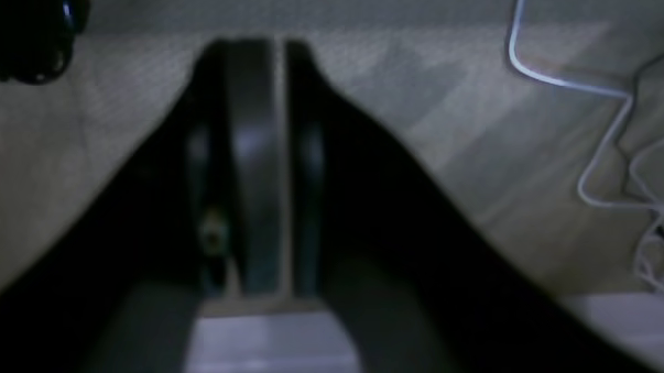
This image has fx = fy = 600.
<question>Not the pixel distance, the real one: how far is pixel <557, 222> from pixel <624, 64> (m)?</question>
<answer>0.321 m.</answer>
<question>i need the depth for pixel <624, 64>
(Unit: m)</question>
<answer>0.828 m.</answer>
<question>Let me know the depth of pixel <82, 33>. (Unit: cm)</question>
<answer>63.2 cm.</answer>
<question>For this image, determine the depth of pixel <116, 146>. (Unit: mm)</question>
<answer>755 mm.</answer>
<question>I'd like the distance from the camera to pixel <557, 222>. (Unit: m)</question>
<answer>1.059 m.</answer>
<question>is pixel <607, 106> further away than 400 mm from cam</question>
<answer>Yes.</answer>
